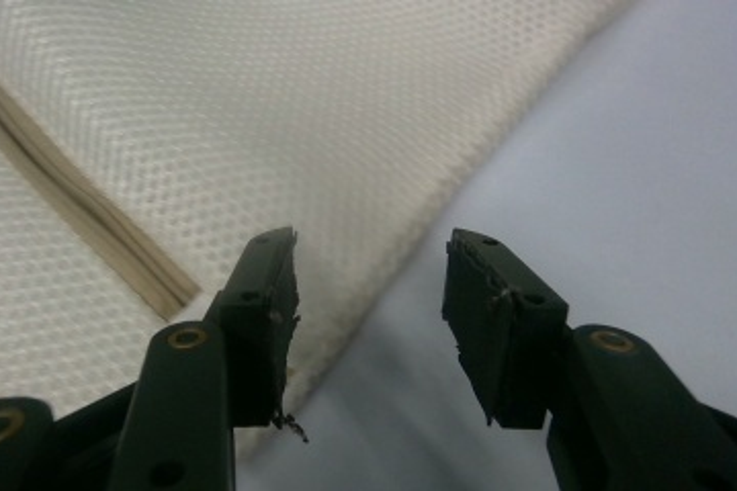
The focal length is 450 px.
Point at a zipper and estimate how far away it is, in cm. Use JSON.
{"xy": [46, 162], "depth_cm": 14.1}
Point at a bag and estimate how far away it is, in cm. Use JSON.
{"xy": [252, 123], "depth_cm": 15.0}
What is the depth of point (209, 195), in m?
0.14
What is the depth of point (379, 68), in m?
0.16
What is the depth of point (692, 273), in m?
0.14
